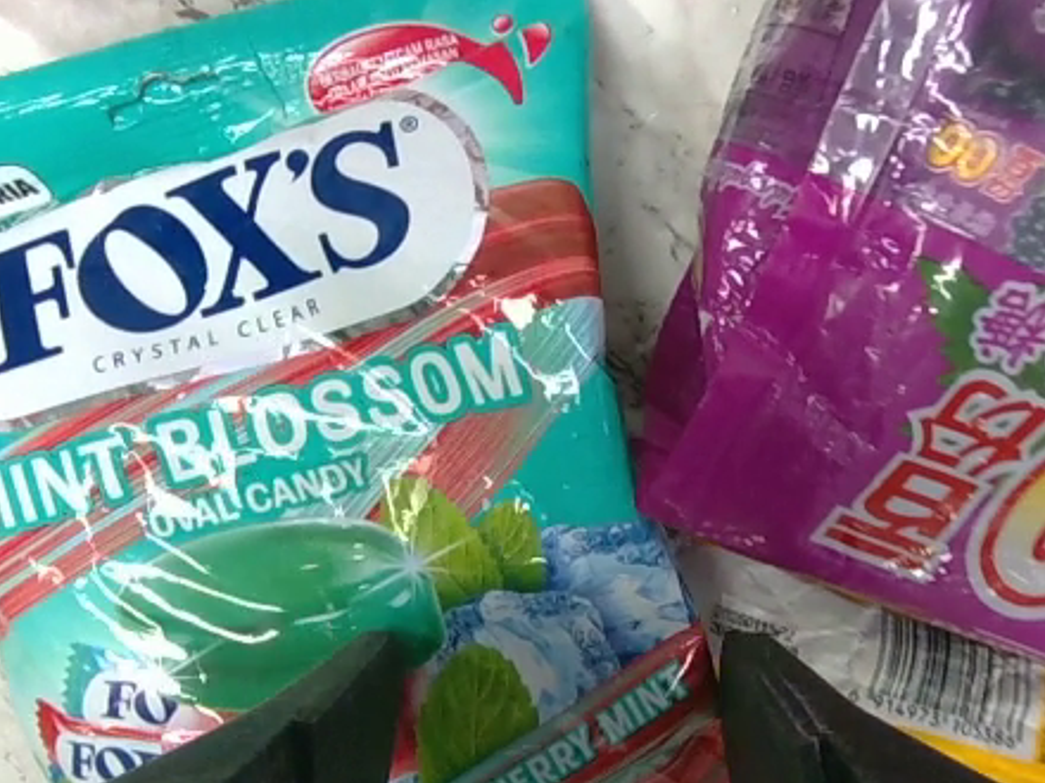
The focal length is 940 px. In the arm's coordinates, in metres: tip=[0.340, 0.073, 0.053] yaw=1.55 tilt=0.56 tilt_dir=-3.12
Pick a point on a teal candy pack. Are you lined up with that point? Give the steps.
Teal candy pack: pixel (231, 290)
Spot straight below the gripper: (560, 645)
Error right in the picture ≈ -0.049 m
Error up in the picture ≈ 0.054 m
Picture right, in the arm's axes = (cos(yaw), sin(yaw)) = (cos(1.55), sin(1.55)) = (0.021, 1.000)
Picture up, in the arm's axes = (-sin(yaw), cos(yaw)) = (-1.000, 0.021)
Move = error right × picture right + error up × picture up = -0.049 × (0.021, 1.000) + 0.054 × (-1.000, 0.021) = (-0.055, -0.048) m
Goal = tip + move = (0.340, 0.073) + (-0.055, -0.048) = (0.285, 0.025) m
Distance to move = √((-0.055)² + (-0.048)²) = 0.073 m
Lined up (within 0.02 m)? 0.073 ≥ 0.02, so no
